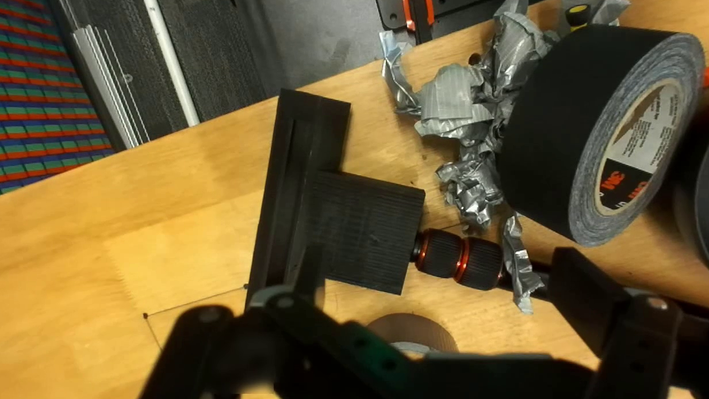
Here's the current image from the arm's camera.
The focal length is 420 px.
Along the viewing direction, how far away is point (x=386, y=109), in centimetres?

Close to 33.6 cm.

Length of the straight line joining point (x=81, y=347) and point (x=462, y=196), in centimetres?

Close to 39.0 cm.

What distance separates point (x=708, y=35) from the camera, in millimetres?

Maybe 301 mm.

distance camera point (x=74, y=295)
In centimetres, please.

That's 40.3 cm.

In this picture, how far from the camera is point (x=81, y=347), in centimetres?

Roughly 41.3 cm.

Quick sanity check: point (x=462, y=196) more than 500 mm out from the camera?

No

